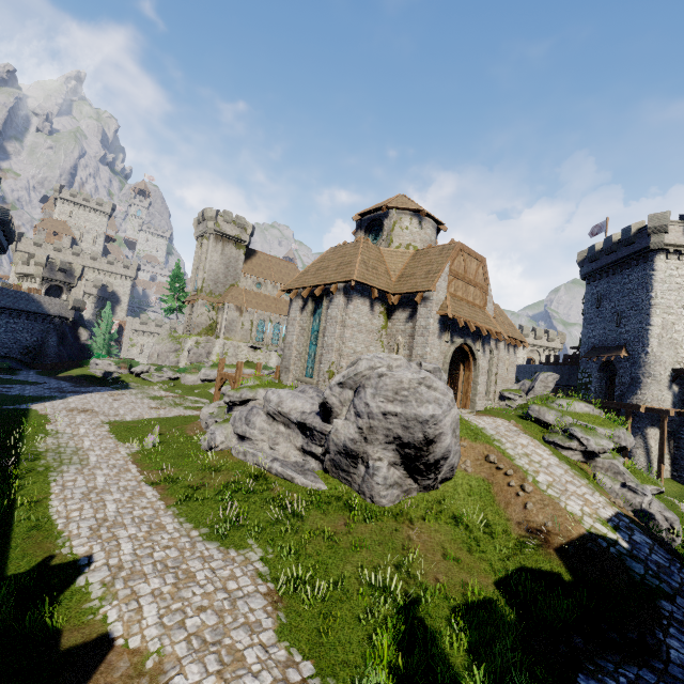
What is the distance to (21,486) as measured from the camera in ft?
40.0

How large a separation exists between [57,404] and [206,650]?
2712 centimetres

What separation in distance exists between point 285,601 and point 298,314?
14.8 m

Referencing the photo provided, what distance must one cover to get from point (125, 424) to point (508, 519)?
22.3 meters

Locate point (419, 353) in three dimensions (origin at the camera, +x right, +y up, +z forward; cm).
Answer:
(393, -57, 1733)

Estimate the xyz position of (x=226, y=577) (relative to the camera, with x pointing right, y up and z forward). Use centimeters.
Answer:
(-294, -597, 866)

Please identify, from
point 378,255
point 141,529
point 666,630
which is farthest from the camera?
point 378,255

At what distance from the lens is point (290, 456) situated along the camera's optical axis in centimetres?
1536

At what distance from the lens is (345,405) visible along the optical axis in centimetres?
1339

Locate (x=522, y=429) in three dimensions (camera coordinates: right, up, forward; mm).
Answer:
(9198, -4449, 17469)

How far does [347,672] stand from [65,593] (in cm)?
643

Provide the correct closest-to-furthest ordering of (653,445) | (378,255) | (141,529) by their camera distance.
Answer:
(141,529) < (378,255) < (653,445)

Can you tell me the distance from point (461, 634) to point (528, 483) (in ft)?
20.6

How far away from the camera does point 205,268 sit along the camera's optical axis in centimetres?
5397

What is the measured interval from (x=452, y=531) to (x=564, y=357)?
44.2m

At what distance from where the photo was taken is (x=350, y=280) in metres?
17.1

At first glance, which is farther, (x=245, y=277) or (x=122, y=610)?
(x=245, y=277)

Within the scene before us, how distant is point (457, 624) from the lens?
8047 millimetres

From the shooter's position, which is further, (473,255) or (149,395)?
(149,395)

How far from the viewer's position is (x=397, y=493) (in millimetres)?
12703

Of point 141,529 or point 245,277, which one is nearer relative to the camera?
point 141,529

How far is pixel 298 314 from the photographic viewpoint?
68.0ft

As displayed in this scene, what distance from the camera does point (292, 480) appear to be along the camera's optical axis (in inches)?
557
